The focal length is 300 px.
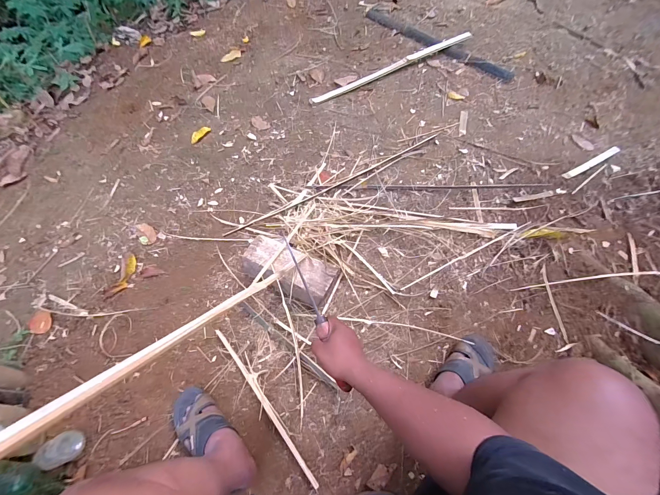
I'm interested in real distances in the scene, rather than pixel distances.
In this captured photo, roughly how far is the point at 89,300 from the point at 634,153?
6.728 ft

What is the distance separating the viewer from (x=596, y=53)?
4.682ft

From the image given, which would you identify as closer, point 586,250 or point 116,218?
point 586,250

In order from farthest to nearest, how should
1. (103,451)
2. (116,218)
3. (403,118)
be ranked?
(403,118) → (116,218) → (103,451)

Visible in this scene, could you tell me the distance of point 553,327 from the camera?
852 mm

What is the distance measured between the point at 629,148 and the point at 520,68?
56.7 cm

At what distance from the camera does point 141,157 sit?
1.24 meters

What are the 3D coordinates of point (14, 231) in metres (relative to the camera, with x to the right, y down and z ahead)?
(-1.193, -0.061, 1.117)

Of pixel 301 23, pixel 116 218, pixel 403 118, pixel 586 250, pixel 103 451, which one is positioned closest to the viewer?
pixel 103 451

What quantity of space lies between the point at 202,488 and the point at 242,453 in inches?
9.87

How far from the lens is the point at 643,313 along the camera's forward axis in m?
0.84

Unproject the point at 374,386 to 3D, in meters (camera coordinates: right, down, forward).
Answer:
(0.065, 0.204, 0.433)

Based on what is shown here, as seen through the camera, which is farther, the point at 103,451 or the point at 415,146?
the point at 415,146

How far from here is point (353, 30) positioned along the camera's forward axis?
159.2 cm

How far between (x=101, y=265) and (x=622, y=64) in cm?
234.9

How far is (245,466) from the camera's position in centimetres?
67.6

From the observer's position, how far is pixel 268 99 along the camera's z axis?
1.36m

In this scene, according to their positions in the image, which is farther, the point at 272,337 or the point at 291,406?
the point at 272,337

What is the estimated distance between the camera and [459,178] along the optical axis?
1.11 m

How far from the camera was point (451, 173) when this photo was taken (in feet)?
3.67

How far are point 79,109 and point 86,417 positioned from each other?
1475 millimetres

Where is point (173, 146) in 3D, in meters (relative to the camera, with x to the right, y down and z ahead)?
(-0.673, -0.433, 1.266)

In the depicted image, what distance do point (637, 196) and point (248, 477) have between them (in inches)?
61.76
